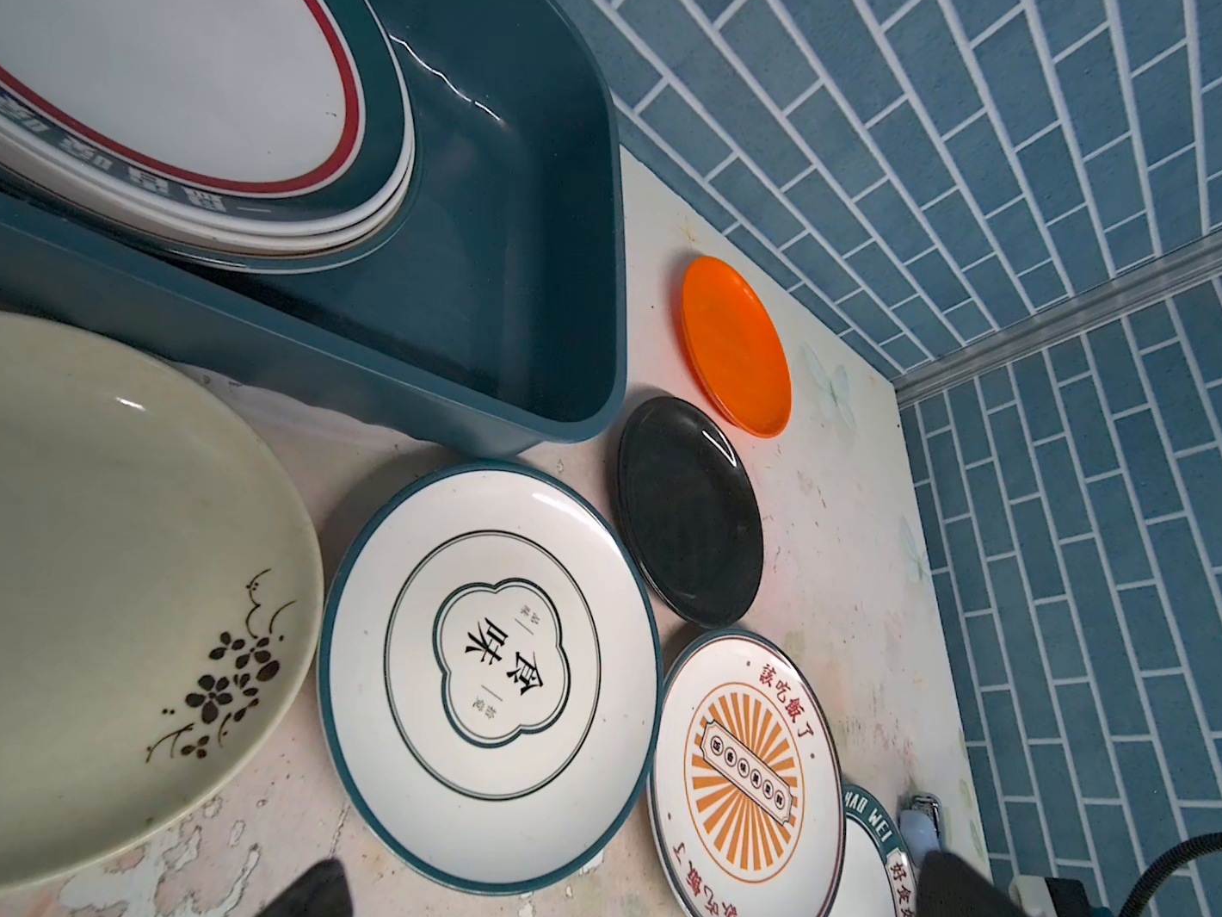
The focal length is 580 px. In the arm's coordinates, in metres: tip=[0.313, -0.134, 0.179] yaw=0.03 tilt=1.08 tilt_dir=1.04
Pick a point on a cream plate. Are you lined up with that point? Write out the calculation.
Cream plate: pixel (77, 560)
Going straight down, the gripper lands at: (283, 838)
Gap right in the picture ≈ -0.077 m
Gap up in the picture ≈ 0.078 m
Picture right, in the arm's axes = (cos(yaw), sin(yaw)) = (cos(0.03), sin(0.03)) = (1.000, 0.030)
Picture up, in the arm's axes = (-sin(yaw), cos(yaw)) = (-0.030, 1.000)
Move = gap right · picture right + gap up · picture up = -0.077 · (1.000, 0.030) + 0.078 · (-0.030, 1.000) = (-0.079, 0.076) m
New position = tip + move = (0.313, -0.134) + (-0.079, 0.076) = (0.234, -0.058) m
Length of the move = √((-0.079)² + 0.076²) = 0.110 m
Lined up (within 0.02 m)? 0.110 ≥ 0.02, so no
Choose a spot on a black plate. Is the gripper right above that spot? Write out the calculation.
Black plate: pixel (684, 503)
Going straight down, the gripper lands at: (283, 838)
Gap right in the picture ≈ 0.213 m
Gap up in the picture ≈ 0.188 m
Picture right, in the arm's axes = (cos(yaw), sin(yaw)) = (cos(0.03), sin(0.03)) = (1.000, 0.030)
Picture up, in the arm's axes = (-sin(yaw), cos(yaw)) = (-0.030, 1.000)
Move = gap right · picture right + gap up · picture up = 0.213 · (1.000, 0.030) + 0.188 · (-0.030, 1.000) = (0.207, 0.194) m
New position = tip + move = (0.313, -0.134) + (0.207, 0.194) = (0.520, 0.060) m
Length of the move = √(0.207² + 0.194²) = 0.284 m
Lined up (within 0.02 m)? 0.284 ≥ 0.02, so no
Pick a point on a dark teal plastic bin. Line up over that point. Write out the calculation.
Dark teal plastic bin: pixel (460, 337)
Going straight down, the gripper lands at: (283, 838)
Gap right in the picture ≈ 0.037 m
Gap up in the picture ≈ 0.221 m
Picture right, in the arm's axes = (cos(yaw), sin(yaw)) = (cos(0.03), sin(0.03)) = (1.000, 0.030)
Picture up, in the arm's axes = (-sin(yaw), cos(yaw)) = (-0.030, 1.000)
Move = gap right · picture right + gap up · picture up = 0.037 · (1.000, 0.030) + 0.221 · (-0.030, 1.000) = (0.030, 0.222) m
New position = tip + move = (0.313, -0.134) + (0.030, 0.222) = (0.343, 0.088) m
Length of the move = √(0.030² + 0.222²) = 0.224 m
Already lined up (within 0.02 m)? 0.224 ≥ 0.02, so no
